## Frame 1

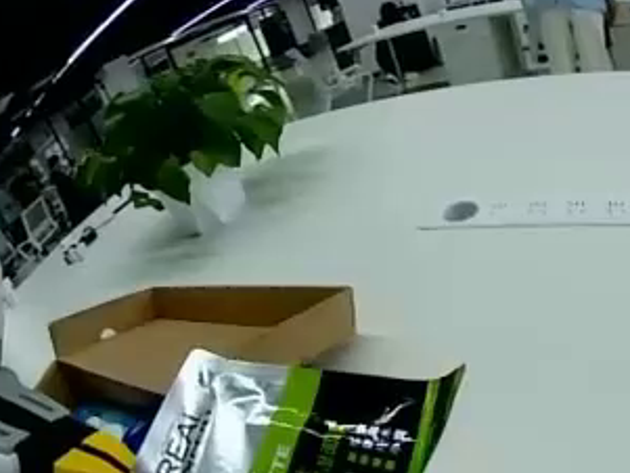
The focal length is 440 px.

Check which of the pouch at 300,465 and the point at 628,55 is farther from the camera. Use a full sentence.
Depth comparison of the pouch at 300,465 and the point at 628,55: the farther is the point at 628,55.
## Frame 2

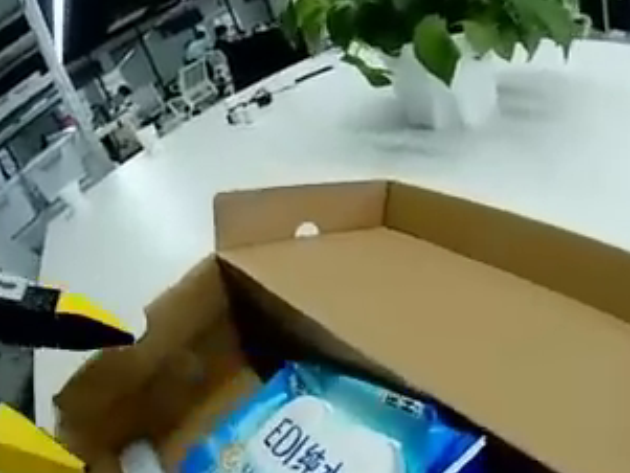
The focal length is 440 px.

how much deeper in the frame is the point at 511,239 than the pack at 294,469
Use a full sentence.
From the viewpoint, the point at 511,239 is farther than the pack at 294,469 by approximately 114 millimeters.
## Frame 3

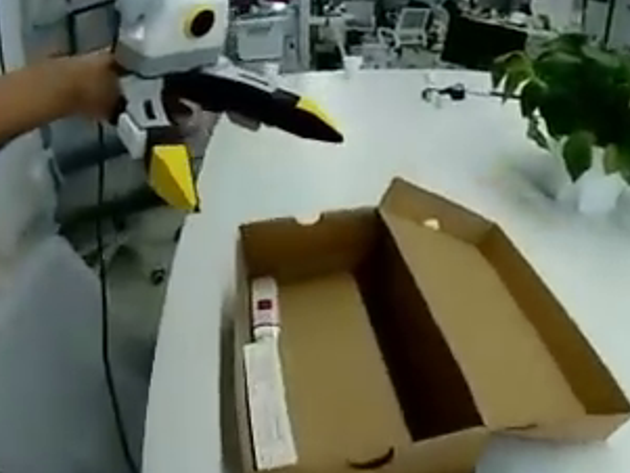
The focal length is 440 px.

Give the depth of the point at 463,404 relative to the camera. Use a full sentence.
The z-distance from the camera to the point at 463,404 is 266 millimeters.
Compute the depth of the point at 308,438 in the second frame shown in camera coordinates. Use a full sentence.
The distance from the camera to the point at 308,438 in the second frame shown is 164 millimeters.
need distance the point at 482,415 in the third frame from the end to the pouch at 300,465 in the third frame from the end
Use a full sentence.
Measured point to point, the point at 482,415 in the third frame from the end and the pouch at 300,465 in the third frame from the end are 154 millimeters apart.
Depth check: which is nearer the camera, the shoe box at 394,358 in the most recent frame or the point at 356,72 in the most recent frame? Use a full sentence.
Of the shoe box at 394,358 in the most recent frame and the point at 356,72 in the most recent frame, nearest the camera position is the shoe box at 394,358 in the most recent frame.
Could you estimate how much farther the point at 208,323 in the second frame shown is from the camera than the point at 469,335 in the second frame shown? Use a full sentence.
The front-to-back separation from the point at 469,335 in the second frame shown back to the point at 208,323 in the second frame shown is 113 millimeters.
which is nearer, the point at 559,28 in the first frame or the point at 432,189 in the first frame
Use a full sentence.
Depth-wise, of the point at 559,28 in the first frame and the point at 432,189 in the first frame, the nearer is the point at 432,189 in the first frame.
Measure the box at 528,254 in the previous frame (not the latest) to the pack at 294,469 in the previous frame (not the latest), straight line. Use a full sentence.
Between the box at 528,254 in the previous frame (not the latest) and the pack at 294,469 in the previous frame (not the latest), the distance is 196 millimeters.
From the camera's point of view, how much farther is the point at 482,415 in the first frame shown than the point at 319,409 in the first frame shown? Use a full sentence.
The depth of the point at 482,415 in the first frame shown exceeds that of the point at 319,409 in the first frame shown by 86 millimeters.
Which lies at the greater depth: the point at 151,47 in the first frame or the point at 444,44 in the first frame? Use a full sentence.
Ranking the point at 151,47 in the first frame and the point at 444,44 in the first frame by depth, the farther comes out as the point at 151,47 in the first frame.
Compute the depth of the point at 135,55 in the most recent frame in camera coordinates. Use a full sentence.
The z-distance from the camera to the point at 135,55 in the most recent frame is 283 millimeters.
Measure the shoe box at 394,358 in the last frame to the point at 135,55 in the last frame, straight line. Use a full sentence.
A straight line from the shoe box at 394,358 in the last frame to the point at 135,55 in the last frame would be 345 millimeters long.
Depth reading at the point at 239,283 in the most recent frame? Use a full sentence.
Looking through the camera, the point at 239,283 in the most recent frame is about 405 millimeters away.
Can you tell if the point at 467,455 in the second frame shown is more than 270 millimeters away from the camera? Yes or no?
No.
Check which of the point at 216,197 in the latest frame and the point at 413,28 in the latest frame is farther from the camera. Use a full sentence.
Of the point at 216,197 in the latest frame and the point at 413,28 in the latest frame, the one sitting further away is the point at 413,28 in the latest frame.
